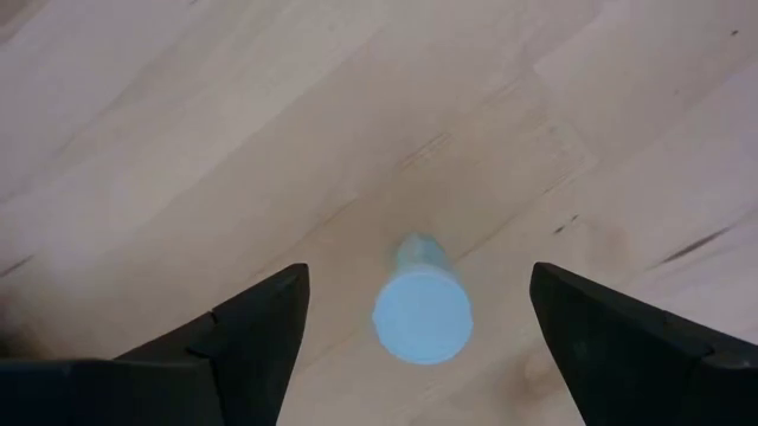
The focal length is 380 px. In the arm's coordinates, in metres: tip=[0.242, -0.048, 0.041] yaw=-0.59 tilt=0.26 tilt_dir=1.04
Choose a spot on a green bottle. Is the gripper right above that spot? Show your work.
Green bottle: at (423, 310)
Where the gripper would land: (417, 283)
Gap right in the picture ~ 0.000 m
Gap up in the picture ~ -0.006 m
Picture right, in the arm's axes = (cos(yaw), sin(yaw)) = (cos(-0.59), sin(-0.59)) = (0.831, -0.556)
Picture up, in the arm's axes = (-sin(yaw), cos(yaw)) = (0.556, 0.831)
Move = gap right * picture right + gap up * picture up = 0.000 * (0.831, -0.556) + (-0.006) * (0.556, 0.831) = (-0.003, -0.005) m
Goal = tip + move = (0.242, -0.048) + (-0.003, -0.005) = (0.239, -0.053) m
Distance to move = sqrt((-0.003)**2 + (-0.005)**2) = 0.006 m
Lined up (within 0.02 m)? 0.006 < 0.02, so yes
